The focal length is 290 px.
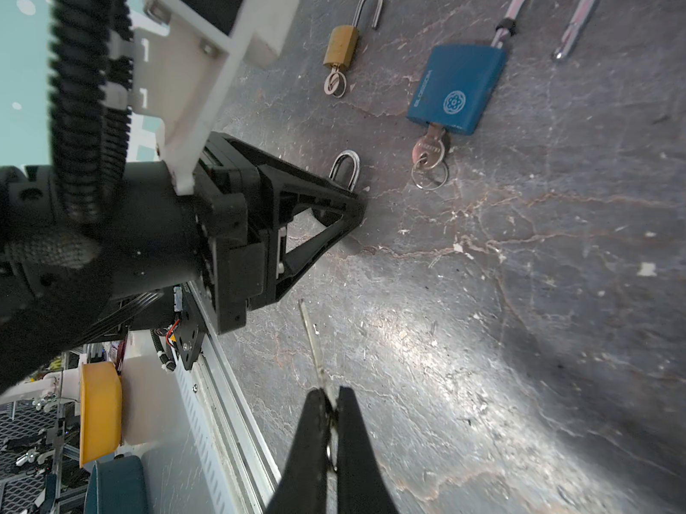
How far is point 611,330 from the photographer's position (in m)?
0.107

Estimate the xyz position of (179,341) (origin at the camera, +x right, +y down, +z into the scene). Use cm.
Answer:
(-23.1, 11.1, 40.2)

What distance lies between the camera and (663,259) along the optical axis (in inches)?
3.90

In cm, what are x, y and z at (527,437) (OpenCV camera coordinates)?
(7.4, 6.8, 12.3)

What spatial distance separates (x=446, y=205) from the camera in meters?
0.153

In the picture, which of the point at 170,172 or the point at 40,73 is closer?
the point at 170,172

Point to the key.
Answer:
[312,343]

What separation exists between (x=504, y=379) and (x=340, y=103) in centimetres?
19.5

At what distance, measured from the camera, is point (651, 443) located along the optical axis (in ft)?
0.326

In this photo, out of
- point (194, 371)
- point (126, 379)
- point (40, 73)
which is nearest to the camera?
point (194, 371)

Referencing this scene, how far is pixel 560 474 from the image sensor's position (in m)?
0.115

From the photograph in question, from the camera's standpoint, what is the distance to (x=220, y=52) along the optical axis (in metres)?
0.108

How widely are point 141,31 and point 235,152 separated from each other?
55mm

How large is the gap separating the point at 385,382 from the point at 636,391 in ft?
0.343

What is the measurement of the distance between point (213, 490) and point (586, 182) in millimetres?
400

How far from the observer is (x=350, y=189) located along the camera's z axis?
20.1 cm

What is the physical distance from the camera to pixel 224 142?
0.154m

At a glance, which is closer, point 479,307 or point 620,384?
point 620,384
